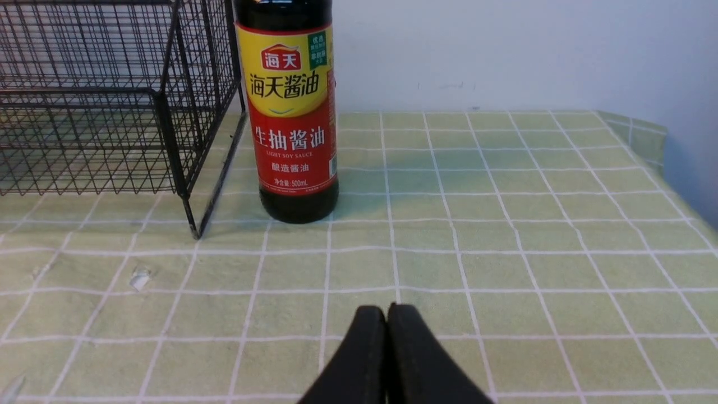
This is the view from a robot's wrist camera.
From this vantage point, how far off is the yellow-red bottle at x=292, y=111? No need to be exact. 333 mm from the camera.
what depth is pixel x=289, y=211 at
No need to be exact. 391 mm.
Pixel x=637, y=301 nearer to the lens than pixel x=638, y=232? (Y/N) Y
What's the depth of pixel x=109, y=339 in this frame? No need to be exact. The depth is 310 mm.
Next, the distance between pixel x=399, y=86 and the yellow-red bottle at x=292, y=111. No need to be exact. roughly 262 mm
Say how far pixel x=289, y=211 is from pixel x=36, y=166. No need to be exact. The distance is about 270 mm.
